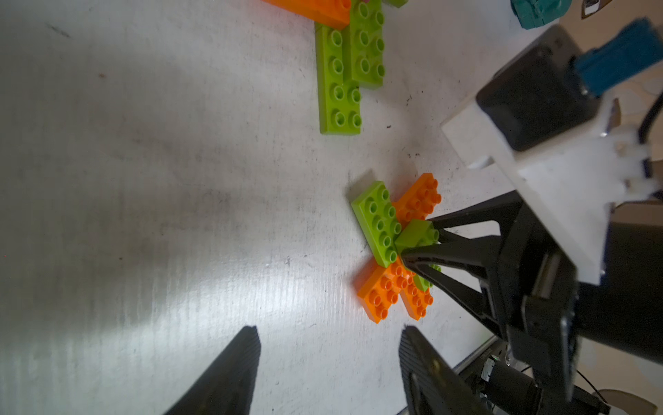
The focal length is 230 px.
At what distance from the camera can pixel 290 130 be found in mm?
154

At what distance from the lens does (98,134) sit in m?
0.101

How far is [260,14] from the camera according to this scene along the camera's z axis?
13.6 centimetres

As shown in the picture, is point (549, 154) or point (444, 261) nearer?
point (549, 154)

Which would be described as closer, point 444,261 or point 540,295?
point 540,295

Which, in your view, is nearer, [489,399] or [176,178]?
[176,178]

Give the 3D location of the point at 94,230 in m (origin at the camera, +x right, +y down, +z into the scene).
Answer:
(-0.105, 0.010, 0.103)

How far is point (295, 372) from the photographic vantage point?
174 millimetres

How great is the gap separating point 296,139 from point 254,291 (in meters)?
0.097

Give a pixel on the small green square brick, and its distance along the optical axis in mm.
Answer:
[416,234], 197 mm

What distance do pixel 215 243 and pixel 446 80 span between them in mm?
278

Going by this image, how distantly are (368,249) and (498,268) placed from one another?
98mm

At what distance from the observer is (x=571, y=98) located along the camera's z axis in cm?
8.4

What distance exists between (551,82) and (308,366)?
0.690ft

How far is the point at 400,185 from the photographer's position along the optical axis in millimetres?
228

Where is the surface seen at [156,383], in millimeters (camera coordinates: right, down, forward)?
(-92, 88, 122)

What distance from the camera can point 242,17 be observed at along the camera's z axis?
13.1cm

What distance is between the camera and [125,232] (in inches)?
4.31
